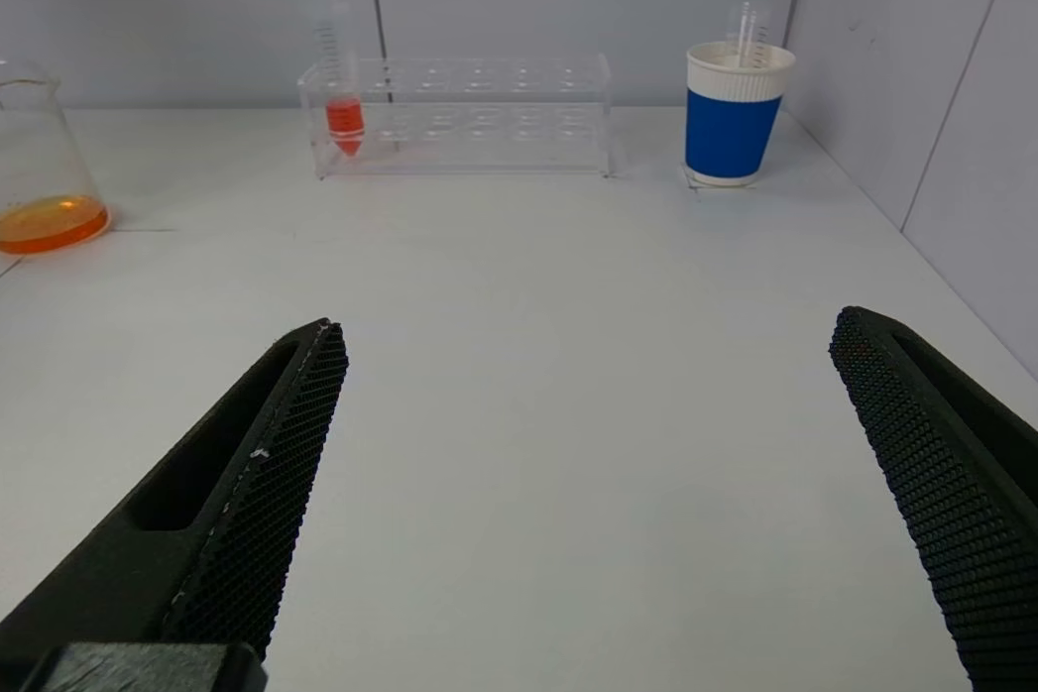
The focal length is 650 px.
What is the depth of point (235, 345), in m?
0.350
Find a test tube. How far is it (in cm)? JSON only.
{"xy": [333, 31], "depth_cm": 61.7}
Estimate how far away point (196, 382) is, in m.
0.326
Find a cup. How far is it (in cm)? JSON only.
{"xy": [735, 92], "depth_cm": 44.9}
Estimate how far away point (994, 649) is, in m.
0.079
